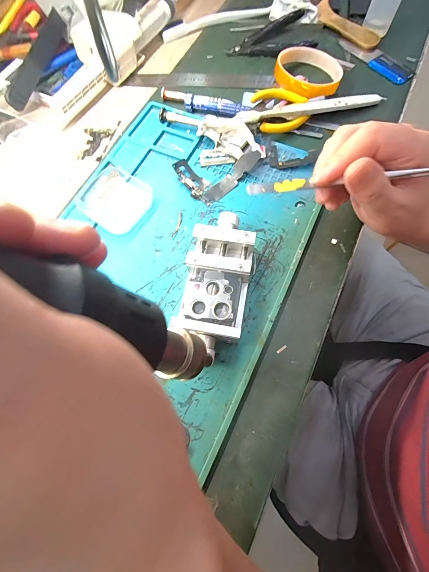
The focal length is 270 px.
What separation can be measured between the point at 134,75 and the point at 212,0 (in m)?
0.200

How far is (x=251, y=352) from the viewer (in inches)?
9.31

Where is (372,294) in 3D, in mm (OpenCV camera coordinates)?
(284, 14, 487)

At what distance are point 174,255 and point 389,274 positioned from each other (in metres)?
0.424

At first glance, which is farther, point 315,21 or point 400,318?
point 400,318

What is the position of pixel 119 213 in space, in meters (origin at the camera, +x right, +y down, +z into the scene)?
(-0.101, -0.077, 0.287)

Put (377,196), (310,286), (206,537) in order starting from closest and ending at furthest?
(206,537) → (377,196) → (310,286)

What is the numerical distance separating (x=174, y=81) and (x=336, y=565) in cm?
73.4

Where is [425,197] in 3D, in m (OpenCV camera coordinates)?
(0.162, -0.068, 0.209)

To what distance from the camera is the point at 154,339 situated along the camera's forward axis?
0.101 metres

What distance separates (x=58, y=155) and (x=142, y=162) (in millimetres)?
113

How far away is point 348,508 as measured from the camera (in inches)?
13.99

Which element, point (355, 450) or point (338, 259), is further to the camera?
point (355, 450)

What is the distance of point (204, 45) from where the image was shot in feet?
1.271

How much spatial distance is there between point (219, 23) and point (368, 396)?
583 mm

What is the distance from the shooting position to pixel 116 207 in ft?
0.948

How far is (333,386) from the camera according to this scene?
18.87 inches

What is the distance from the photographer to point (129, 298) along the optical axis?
9.9 cm

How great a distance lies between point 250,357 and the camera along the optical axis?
0.770ft

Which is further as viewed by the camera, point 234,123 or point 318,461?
point 318,461

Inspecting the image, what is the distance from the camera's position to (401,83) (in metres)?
0.346

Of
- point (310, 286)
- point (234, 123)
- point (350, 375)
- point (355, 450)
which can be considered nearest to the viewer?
point (310, 286)

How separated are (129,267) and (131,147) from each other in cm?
15.7
